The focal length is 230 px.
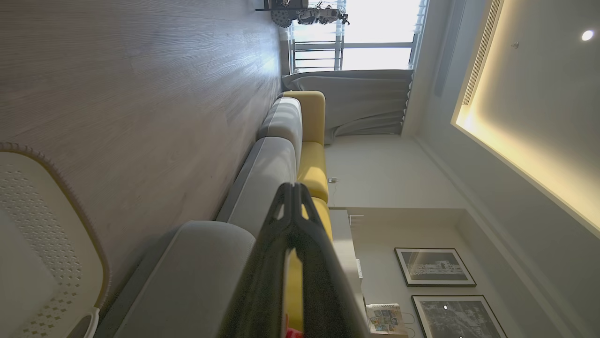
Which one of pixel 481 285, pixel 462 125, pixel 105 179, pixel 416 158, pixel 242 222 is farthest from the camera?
pixel 416 158

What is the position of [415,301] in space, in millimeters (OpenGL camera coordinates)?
(1004, -1200, -1946)

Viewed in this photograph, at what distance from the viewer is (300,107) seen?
303.7cm

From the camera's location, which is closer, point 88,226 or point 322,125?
point 88,226

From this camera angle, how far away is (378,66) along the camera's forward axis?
150.34 inches

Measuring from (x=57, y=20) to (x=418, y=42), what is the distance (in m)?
4.172

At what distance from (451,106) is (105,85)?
393.2cm

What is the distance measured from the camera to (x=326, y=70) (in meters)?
3.732

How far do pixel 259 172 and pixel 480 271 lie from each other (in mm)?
2414

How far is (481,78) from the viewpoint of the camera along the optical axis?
9.502 feet

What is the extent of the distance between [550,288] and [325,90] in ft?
11.014

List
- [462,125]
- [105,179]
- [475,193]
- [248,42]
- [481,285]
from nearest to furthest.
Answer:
[105,179] < [248,42] < [481,285] < [475,193] < [462,125]

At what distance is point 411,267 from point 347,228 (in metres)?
0.748

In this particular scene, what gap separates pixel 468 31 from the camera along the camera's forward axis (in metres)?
2.979

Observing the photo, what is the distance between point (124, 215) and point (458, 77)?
156.57 inches

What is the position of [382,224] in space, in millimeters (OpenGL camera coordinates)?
(960, -716, -2624)

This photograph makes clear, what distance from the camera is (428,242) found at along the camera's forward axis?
8.172ft

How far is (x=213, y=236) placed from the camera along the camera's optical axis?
639 mm

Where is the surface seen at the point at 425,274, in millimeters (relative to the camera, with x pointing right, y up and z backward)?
(1222, -1084, -2183)

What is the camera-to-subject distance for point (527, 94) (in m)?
2.269

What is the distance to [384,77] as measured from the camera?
371.8 centimetres

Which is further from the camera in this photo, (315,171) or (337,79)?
(337,79)

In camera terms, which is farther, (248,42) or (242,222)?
(248,42)
